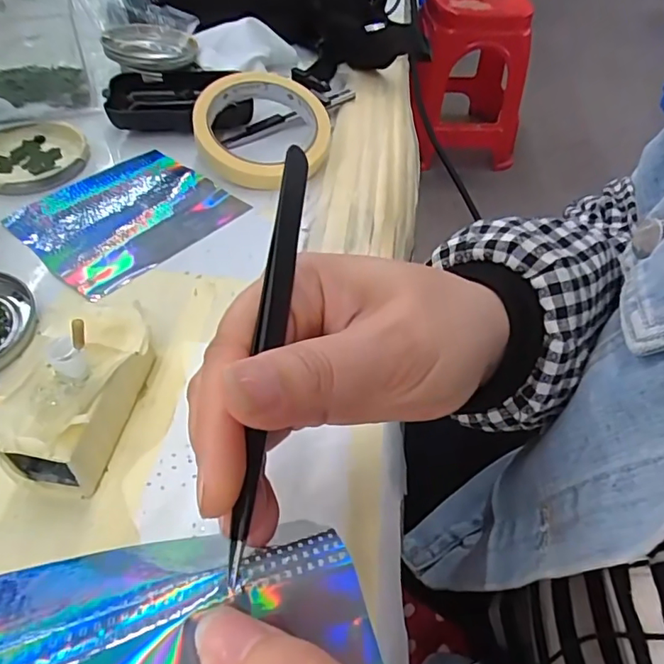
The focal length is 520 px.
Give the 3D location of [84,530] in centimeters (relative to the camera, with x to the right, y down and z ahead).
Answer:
(-10.1, 8.1, 21.5)

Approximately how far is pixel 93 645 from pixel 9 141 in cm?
39.8

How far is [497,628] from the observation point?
0.30 m

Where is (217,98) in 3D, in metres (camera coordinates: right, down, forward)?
(-0.085, -0.173, 0.389)

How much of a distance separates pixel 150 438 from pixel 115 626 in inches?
5.05

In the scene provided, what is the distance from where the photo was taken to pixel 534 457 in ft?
0.81

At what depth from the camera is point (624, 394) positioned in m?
0.20

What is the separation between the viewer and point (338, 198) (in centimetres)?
36.4

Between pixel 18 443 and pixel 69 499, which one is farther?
pixel 69 499

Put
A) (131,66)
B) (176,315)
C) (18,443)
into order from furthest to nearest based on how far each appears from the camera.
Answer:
(131,66)
(176,315)
(18,443)

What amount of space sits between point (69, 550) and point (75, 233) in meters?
0.20

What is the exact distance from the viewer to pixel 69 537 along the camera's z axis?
0.21 metres

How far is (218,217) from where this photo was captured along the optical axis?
353 mm

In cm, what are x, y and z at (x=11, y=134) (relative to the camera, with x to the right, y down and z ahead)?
(-24.3, -15.0, 39.8)

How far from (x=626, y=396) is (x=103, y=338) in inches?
8.57

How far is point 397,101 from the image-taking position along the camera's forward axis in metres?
0.45

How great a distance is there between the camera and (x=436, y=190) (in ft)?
5.54

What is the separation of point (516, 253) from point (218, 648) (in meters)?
0.17

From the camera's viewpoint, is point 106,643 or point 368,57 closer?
point 106,643

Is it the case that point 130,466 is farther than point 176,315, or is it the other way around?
point 176,315

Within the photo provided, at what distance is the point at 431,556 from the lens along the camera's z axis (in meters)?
0.38

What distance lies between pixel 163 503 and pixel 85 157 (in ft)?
0.91

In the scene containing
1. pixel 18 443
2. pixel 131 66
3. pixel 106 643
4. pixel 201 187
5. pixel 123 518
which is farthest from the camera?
pixel 131 66
